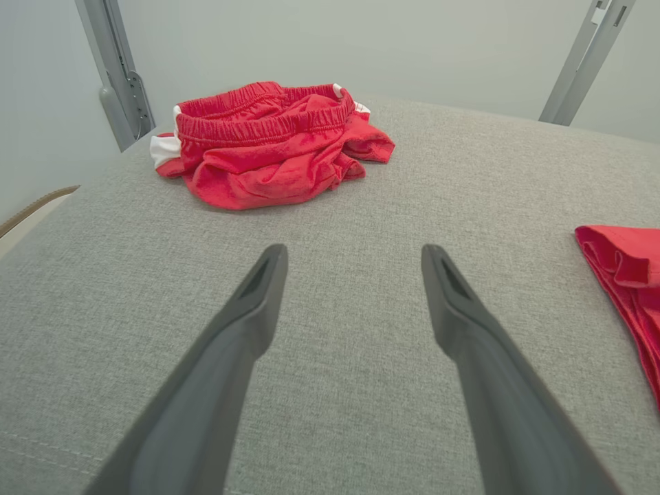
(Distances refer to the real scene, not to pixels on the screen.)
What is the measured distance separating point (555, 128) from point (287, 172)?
1.279 ft

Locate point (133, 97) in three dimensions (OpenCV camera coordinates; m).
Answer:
(-0.476, -0.364, 0.811)

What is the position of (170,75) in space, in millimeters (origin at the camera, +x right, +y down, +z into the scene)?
(-393, -425, 820)

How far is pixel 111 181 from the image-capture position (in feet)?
1.005

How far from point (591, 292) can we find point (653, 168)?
0.261 meters

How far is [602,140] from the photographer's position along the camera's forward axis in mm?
410

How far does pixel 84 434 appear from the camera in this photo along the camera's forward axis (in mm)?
176

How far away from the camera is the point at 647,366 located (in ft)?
0.624

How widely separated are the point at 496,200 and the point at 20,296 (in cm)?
35.9

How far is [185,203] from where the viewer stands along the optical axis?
0.894 feet

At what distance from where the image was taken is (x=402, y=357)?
7.70 inches

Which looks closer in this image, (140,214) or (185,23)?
(140,214)

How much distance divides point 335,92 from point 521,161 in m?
0.205

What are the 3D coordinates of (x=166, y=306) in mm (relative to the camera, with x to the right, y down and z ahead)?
(-101, 36, 212)

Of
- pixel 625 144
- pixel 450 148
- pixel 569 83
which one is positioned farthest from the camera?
pixel 569 83

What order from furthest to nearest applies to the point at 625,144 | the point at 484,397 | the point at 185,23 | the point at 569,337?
the point at 185,23
the point at 625,144
the point at 569,337
the point at 484,397

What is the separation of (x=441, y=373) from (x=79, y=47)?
2.761 feet

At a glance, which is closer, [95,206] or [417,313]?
[417,313]

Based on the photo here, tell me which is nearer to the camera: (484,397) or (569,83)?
(484,397)

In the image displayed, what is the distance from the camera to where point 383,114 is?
40.7 centimetres

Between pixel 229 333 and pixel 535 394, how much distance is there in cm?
6.2

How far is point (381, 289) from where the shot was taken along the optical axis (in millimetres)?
222

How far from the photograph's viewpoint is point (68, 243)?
249mm
